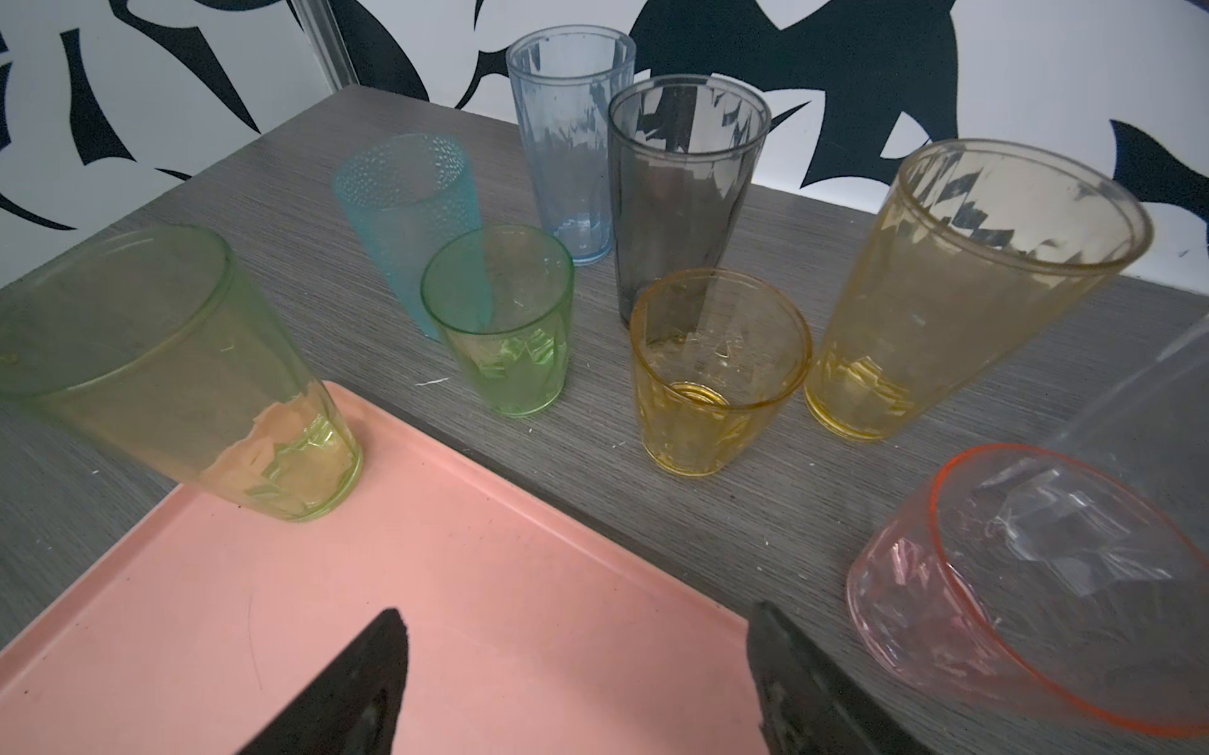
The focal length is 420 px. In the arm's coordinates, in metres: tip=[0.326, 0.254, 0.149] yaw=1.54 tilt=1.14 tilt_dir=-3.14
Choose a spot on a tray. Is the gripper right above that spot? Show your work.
Tray: at (573, 654)
Where the gripper would land: (596, 682)
Offset right in the picture ≈ -0.010 m
Offset up in the picture ≈ 0.012 m
Picture right, in the arm's axes = (cos(yaw), sin(yaw)) = (cos(1.54), sin(1.54)) = (0.031, 1.000)
Picture up, in the arm's axes = (-sin(yaw), cos(yaw)) = (-1.000, 0.031)
Move = offset right × picture right + offset up × picture up = -0.010 × (0.031, 1.000) + 0.012 × (-1.000, 0.031) = (-0.012, -0.010) m
Target = tip + move = (0.326, 0.254) + (-0.012, -0.010) = (0.314, 0.244) m
Distance to move = √((-0.012)² + (-0.010)²) = 0.016 m
Lined up (within 0.02 m)? 0.016 < 0.02, so yes
